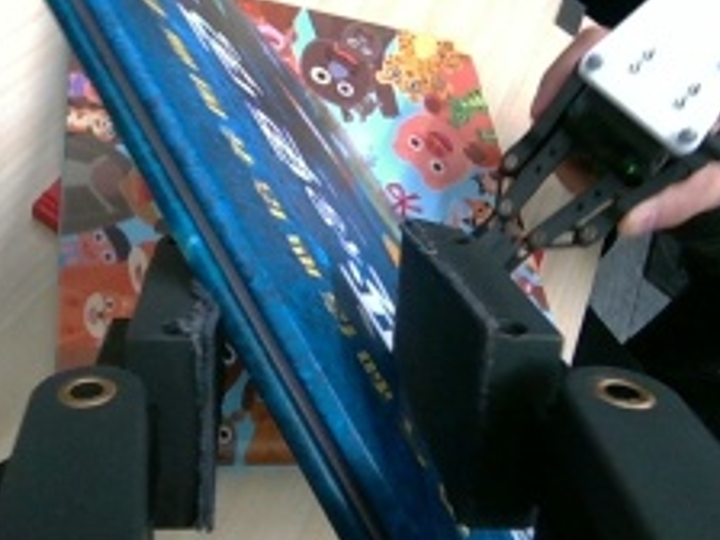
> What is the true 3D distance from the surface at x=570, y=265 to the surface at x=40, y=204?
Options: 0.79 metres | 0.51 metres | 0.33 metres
0.33 metres
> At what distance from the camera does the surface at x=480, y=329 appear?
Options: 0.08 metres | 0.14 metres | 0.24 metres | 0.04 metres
0.08 metres
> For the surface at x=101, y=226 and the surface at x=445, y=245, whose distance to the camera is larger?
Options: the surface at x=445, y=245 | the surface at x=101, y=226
the surface at x=101, y=226
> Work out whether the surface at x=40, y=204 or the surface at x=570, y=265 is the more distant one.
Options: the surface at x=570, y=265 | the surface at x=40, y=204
the surface at x=570, y=265
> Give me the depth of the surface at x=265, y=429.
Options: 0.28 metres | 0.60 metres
0.28 metres
